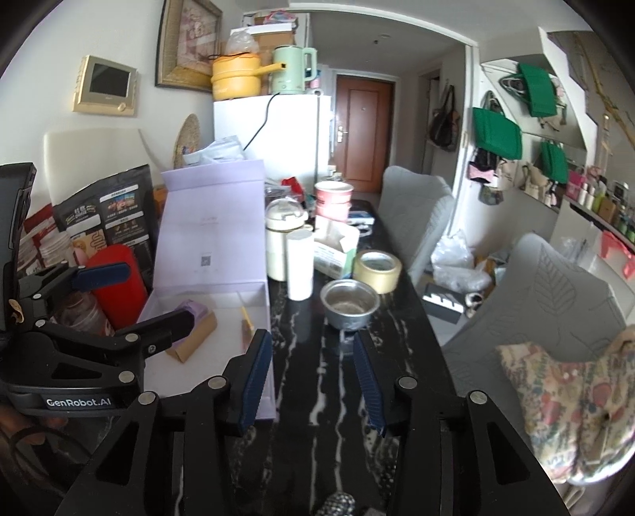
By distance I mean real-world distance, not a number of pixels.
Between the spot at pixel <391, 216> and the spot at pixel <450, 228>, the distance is 4.2 feet.
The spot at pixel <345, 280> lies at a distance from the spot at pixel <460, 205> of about 5.7 feet.
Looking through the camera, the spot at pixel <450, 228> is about 5.7 feet away.
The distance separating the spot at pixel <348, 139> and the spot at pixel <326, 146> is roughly 9.5 feet.
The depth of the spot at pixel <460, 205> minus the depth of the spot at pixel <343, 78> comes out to -3.8 feet.
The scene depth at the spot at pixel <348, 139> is 11.0 feet.
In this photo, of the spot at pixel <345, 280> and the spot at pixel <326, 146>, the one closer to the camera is the spot at pixel <345, 280>.
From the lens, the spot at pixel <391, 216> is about 2.7 feet away.
